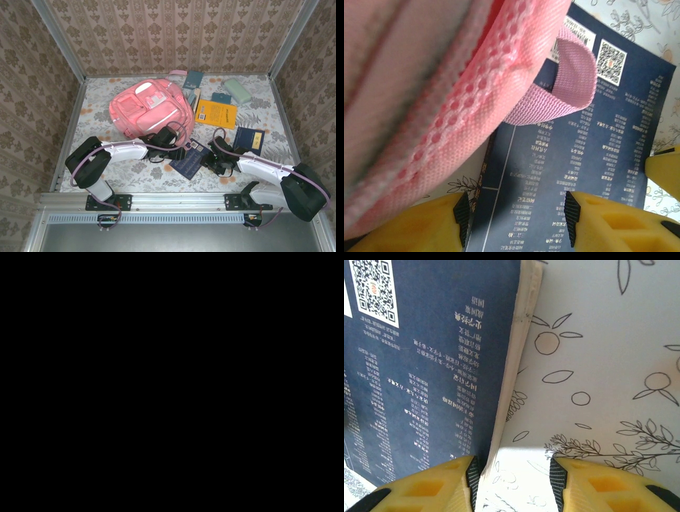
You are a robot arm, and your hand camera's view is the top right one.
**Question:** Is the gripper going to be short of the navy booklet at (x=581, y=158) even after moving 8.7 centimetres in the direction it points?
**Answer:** No

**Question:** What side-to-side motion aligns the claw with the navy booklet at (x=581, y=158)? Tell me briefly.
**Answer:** For the navy booklet at (x=581, y=158): 4.2 centimetres right.

